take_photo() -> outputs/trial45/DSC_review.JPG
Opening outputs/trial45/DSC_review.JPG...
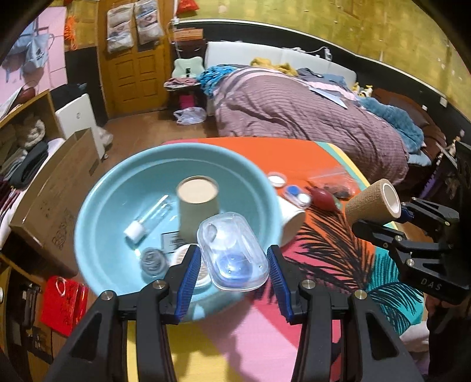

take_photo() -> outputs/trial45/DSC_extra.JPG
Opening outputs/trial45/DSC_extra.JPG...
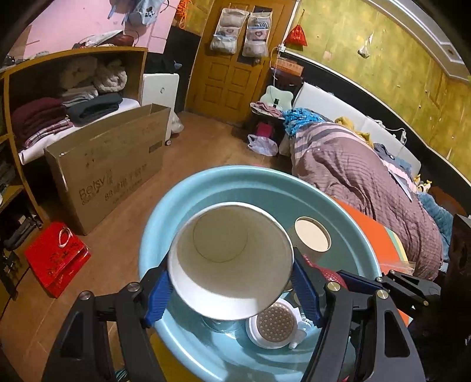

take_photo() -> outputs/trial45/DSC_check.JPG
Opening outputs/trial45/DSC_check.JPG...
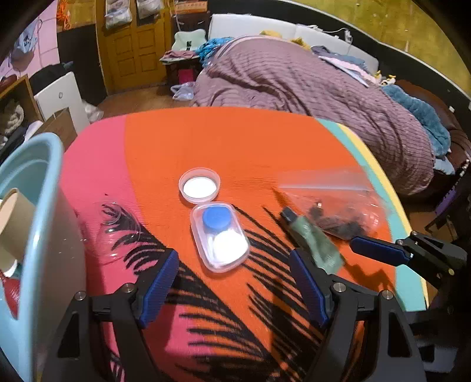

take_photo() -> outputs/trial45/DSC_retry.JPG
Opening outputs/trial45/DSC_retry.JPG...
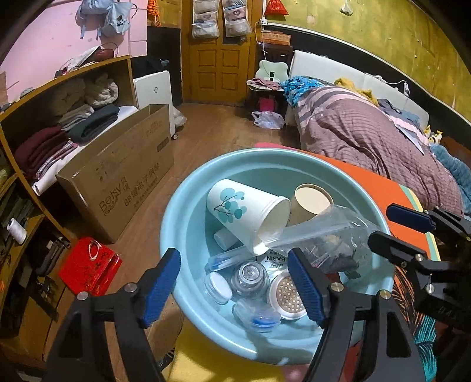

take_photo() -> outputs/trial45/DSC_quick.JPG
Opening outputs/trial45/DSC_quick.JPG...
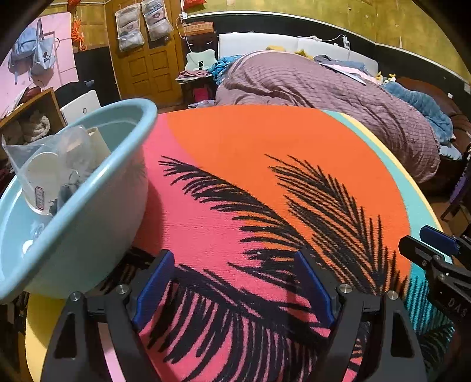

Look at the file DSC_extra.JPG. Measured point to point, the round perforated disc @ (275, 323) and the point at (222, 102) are 2569 mm apart.
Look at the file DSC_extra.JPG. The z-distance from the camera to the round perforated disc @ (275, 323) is 159 mm.
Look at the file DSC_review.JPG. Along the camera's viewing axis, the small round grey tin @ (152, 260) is 228 mm out.
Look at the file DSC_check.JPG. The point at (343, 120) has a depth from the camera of 449 mm.
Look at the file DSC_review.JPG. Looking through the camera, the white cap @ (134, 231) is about 252 mm away.
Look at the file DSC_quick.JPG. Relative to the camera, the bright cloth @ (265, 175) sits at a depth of 205 mm.
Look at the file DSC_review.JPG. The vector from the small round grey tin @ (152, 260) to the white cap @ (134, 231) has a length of 59 mm.
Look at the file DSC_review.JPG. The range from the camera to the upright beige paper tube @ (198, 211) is 227 mm.
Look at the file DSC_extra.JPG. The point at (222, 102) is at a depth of 2219 mm.
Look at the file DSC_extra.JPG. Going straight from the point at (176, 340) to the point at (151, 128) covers 1009 mm.
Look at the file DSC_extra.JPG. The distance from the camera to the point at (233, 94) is 2099 mm.
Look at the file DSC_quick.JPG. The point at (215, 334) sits 102 mm from the camera.
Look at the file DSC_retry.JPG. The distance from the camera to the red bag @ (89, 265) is 605 mm.
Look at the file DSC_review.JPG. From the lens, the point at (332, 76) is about 1404 mm away.
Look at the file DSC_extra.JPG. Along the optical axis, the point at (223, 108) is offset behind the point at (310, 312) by 2201 mm.
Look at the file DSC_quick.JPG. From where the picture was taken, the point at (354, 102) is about 507 mm away.
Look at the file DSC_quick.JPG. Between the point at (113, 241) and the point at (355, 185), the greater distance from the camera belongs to the point at (355, 185).
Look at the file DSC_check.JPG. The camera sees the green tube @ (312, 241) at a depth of 146 mm.
